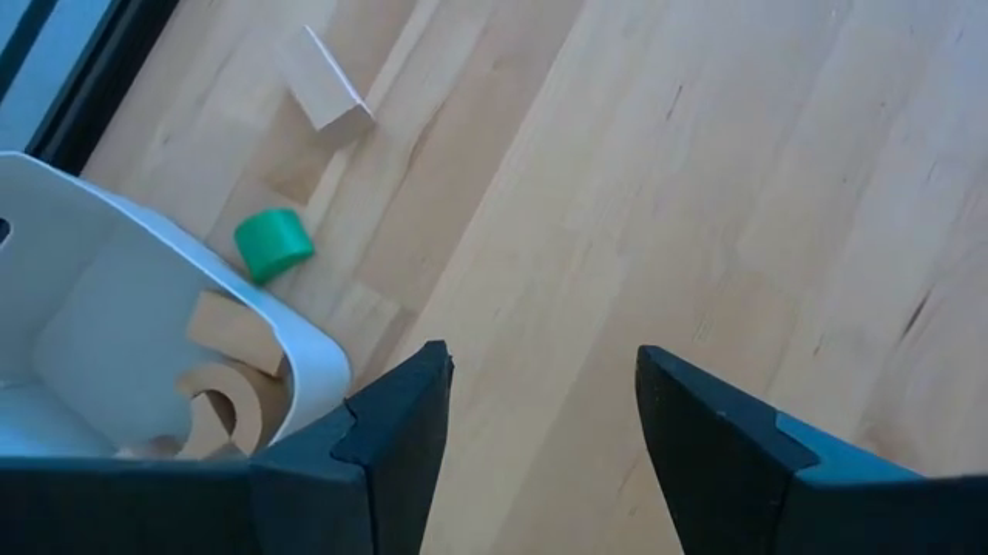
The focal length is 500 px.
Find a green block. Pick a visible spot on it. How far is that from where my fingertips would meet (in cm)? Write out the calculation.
Where the fingertips would meet: at (545, 370), depth ≈ 11.0 cm
Green block: at (272, 239), depth ≈ 28.1 cm
Forward = object depth − fingertip depth = 28.1 − 11.0 = 17.1 cm
Right of the fingertips ≈ -13.8 cm
Down from the fingertips ≈ -4.4 cm
Total distance = √(forward² + right² + down²) = √(17.1² + (-13.8)² + (-4.4)²) = 22.4 cm
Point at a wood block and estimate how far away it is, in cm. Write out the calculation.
Location: (320, 87)
Edge pixels: (289, 39), (354, 138)
Span in the image = √((354 − 289)² + (138 − 39)²) = 118 px
Physical span ≈ 6.5 cm
Depth = focal length × physical span ÷ span in the image = 500 × 6.5 ÷ 118 = 27.5 cm
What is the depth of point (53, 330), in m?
0.294
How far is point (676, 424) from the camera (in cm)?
8.5
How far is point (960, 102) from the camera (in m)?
0.276
